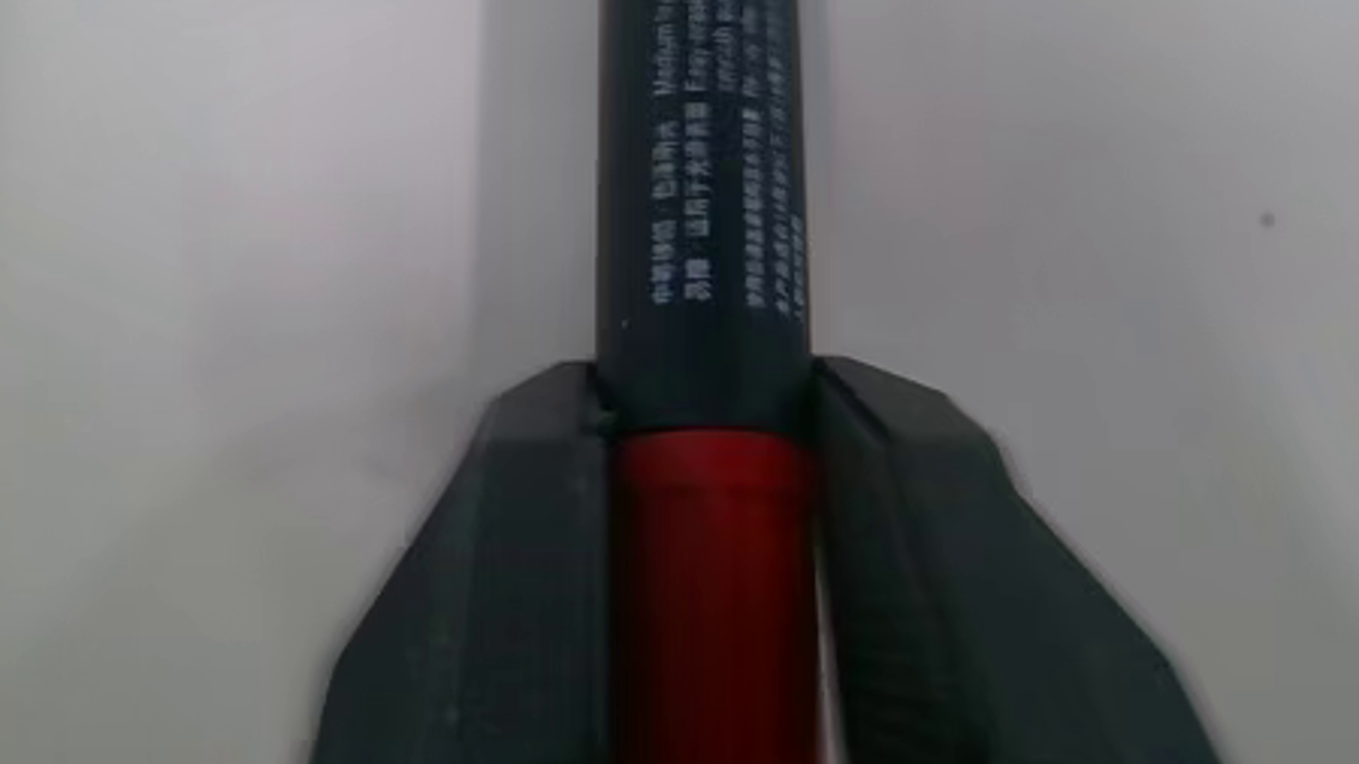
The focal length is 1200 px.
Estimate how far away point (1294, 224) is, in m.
0.116
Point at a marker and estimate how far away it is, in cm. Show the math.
Location: (702, 170)
Endpoints: (602, 254), (804, 249)
Apparent size = √((804 − 602)² + (254 − 249)²) = 202 px
Actual size ≈ 1.6 cm
Depth = focal length × actual size / apparent size = 1200 × 1.6 / 202 = 9.5 cm
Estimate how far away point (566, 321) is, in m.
0.107
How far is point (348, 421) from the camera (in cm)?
10.2
